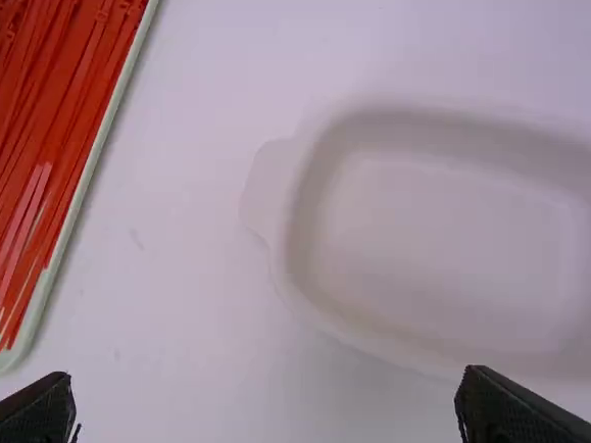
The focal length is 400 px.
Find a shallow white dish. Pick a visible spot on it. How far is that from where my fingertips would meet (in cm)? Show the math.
Where the fingertips would meet: pixel (268, 392), depth ≈ 9.5 cm
Shallow white dish: pixel (424, 228), depth ≈ 24.7 cm
Forward = object depth − fingertip depth = 24.7 − 9.5 = 15.2 cm
Right of the fingertips ≈ 9.7 cm
Down from the fingertips ≈ -4.6 cm
Distance = √(forward² + right² + down²) = √(15.2² + 9.7² + (-4.6)²) = 18.6 cm
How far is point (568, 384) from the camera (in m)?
0.197
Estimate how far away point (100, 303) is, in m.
0.280
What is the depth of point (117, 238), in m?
0.287
